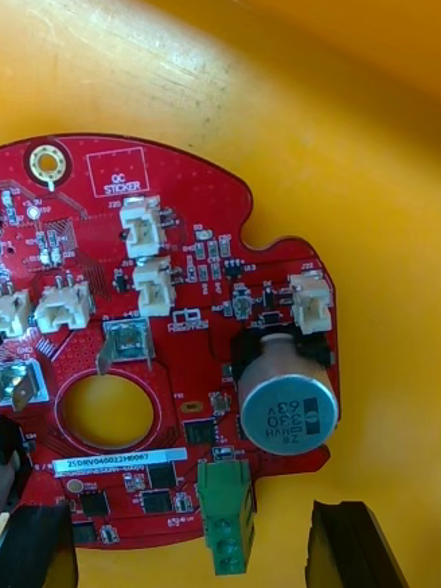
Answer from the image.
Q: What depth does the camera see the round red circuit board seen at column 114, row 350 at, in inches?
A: About 3.9 in
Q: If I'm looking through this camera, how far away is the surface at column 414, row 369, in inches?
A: About 4.3 in
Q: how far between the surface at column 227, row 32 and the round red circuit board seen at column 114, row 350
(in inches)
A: About 2.4 in
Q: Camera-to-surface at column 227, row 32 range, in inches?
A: About 3.7 in
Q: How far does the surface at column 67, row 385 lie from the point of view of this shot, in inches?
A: About 4.0 in
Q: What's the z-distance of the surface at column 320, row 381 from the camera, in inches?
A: About 3.4 in
